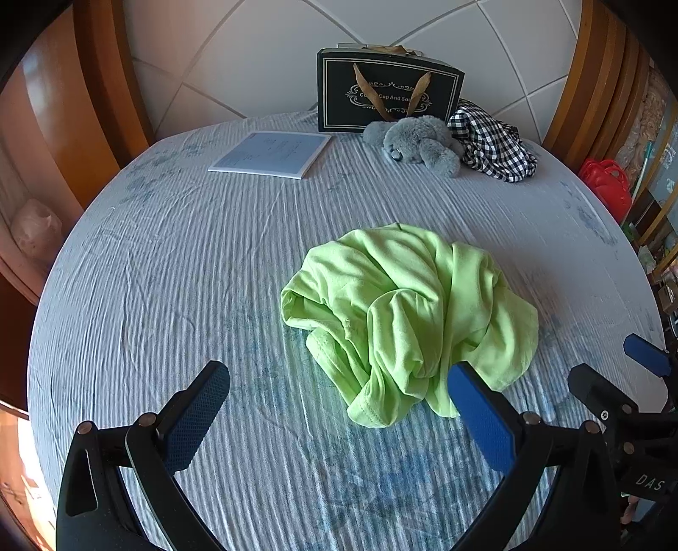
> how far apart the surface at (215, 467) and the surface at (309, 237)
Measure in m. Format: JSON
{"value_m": 0.28}
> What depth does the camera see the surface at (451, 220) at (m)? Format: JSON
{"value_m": 0.35}
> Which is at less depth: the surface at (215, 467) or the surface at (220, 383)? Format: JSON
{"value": "surface at (220, 383)"}
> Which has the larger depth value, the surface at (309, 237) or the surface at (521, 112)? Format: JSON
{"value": "surface at (521, 112)"}
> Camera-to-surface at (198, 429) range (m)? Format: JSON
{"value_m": 0.08}
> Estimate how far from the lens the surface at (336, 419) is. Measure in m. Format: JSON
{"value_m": 0.21}
